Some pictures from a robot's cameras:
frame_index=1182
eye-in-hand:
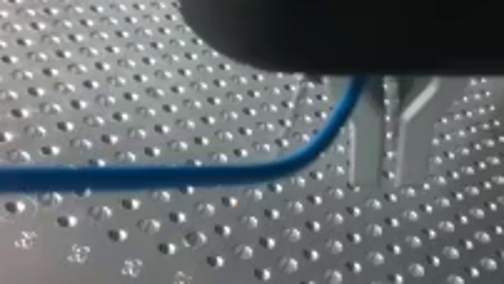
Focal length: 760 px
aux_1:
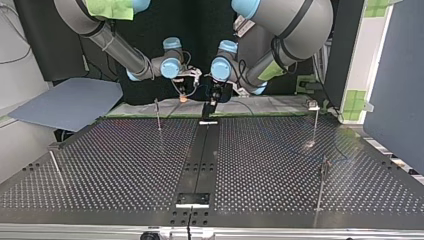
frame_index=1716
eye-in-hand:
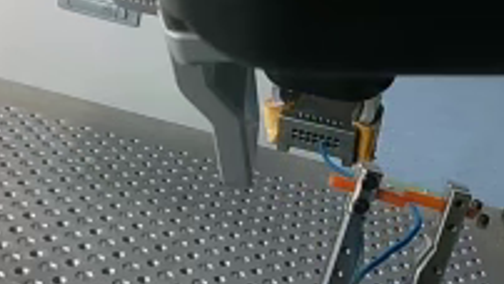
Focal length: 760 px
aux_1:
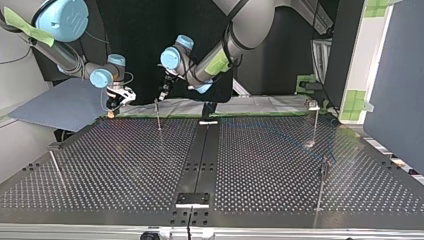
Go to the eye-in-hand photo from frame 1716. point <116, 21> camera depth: 1.130 metres
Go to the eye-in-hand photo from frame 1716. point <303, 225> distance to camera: 0.551 metres
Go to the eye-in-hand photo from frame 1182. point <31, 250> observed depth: 0.291 metres
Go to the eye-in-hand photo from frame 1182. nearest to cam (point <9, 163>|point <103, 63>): point <9, 163>
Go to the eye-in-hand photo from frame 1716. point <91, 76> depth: 1.159 metres
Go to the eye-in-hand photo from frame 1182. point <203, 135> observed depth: 0.382 metres
